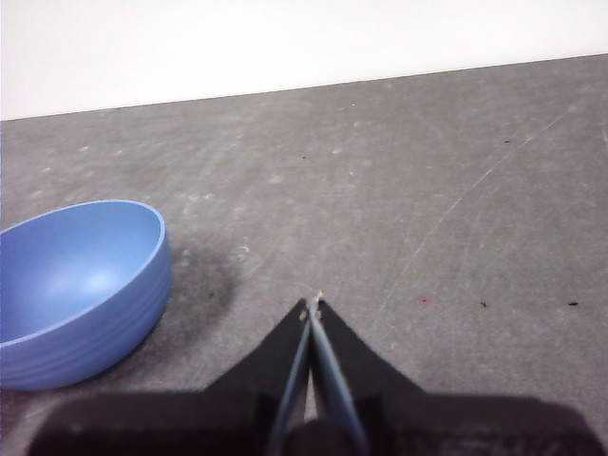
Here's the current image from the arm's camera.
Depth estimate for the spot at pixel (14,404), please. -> Close to 27.4 cm.
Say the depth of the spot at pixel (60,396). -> Maybe 27.4 cm.
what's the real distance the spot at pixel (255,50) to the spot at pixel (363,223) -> 50.5 cm
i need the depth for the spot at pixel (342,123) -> Close to 59.3 cm.
